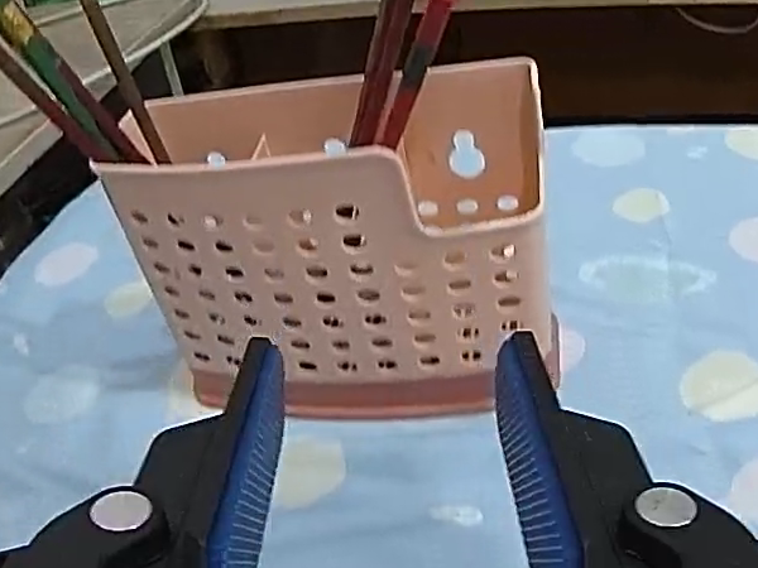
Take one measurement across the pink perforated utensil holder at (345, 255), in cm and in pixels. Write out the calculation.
Real span ≈ 15.9 cm
Opposite edges: (312, 81), (349, 416)
Apparent span = √((349 - 312)² + (416 - 81)²) = 337 px
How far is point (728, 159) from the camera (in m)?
0.483
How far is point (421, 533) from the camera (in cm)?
30.0
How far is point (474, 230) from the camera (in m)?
0.301
